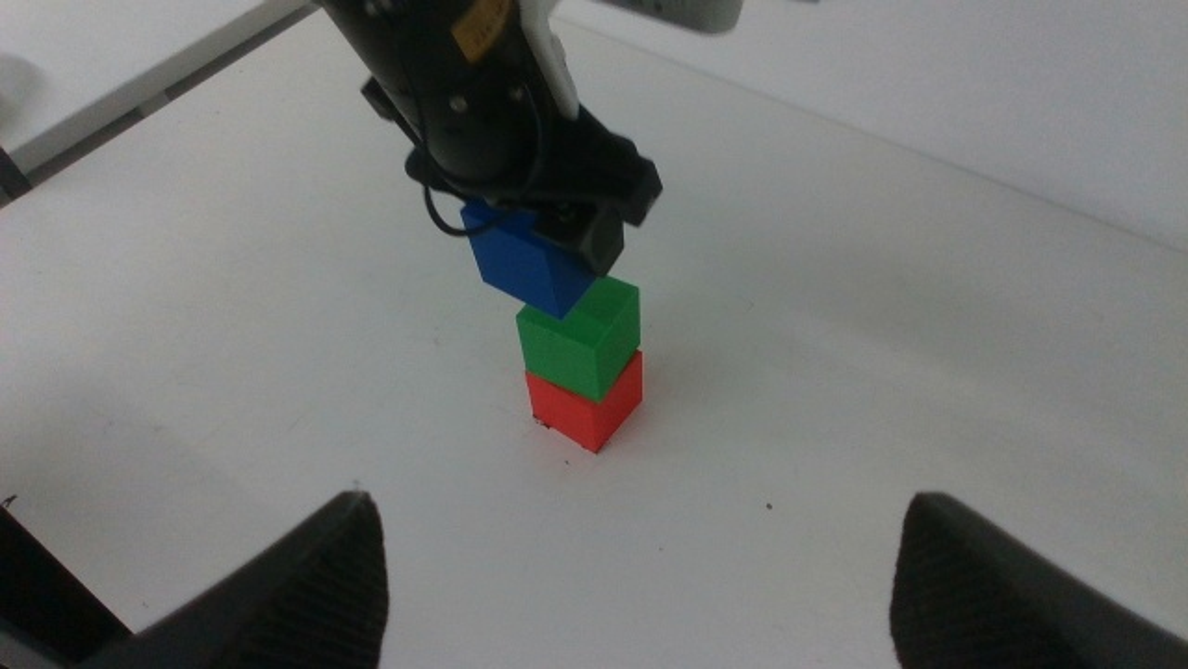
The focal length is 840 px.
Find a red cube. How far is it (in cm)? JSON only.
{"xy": [587, 419], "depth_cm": 49.3}
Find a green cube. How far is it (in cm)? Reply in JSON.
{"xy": [580, 346], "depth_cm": 44.6}
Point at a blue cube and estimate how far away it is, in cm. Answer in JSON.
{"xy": [539, 272], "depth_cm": 38.7}
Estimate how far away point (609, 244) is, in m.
0.376
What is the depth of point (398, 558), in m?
0.482
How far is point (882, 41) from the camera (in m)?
0.631
